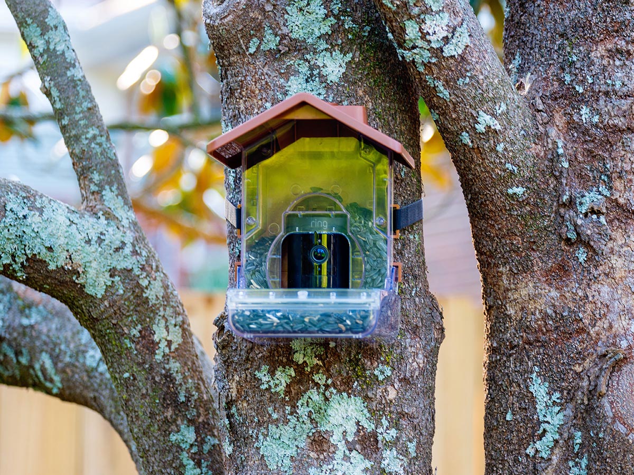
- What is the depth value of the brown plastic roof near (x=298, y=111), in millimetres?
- 931 millimetres
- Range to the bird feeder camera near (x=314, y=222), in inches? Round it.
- 39 inches
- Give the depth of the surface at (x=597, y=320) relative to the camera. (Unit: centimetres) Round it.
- 99 centimetres
